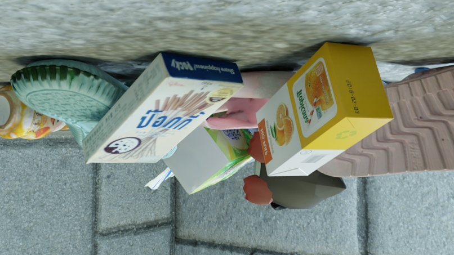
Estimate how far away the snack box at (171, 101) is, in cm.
46.4
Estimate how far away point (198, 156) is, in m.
0.725
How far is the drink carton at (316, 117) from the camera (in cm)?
40.5
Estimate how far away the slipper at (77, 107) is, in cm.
54.4
